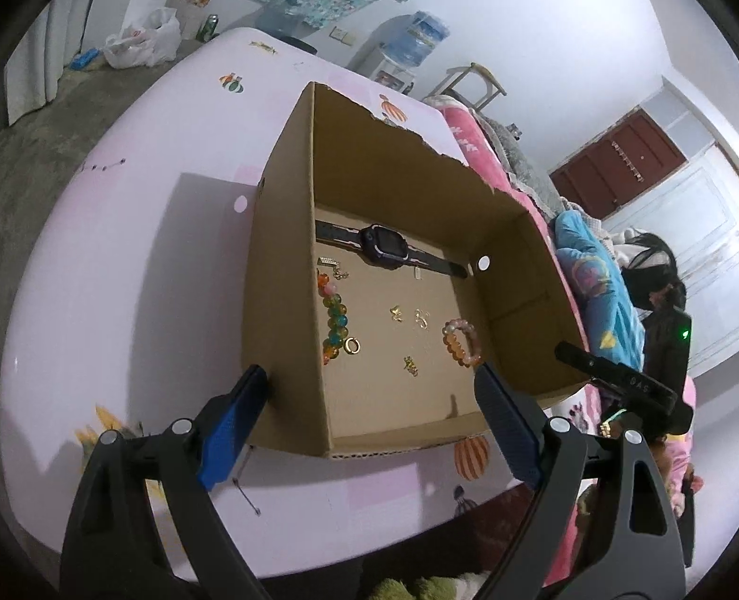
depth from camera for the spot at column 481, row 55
roughly 137.1 cm

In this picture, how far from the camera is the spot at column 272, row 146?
roughly 26.3 cm

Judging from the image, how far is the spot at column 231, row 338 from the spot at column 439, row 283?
roughly 22.3 cm

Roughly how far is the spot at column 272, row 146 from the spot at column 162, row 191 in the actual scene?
roughly 13.1 cm

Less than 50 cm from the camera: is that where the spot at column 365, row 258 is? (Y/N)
Y

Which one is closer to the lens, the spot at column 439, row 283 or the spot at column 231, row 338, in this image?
the spot at column 231, row 338

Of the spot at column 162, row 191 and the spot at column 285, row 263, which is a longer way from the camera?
the spot at column 162, row 191

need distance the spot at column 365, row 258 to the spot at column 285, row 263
roughly 15.1 cm

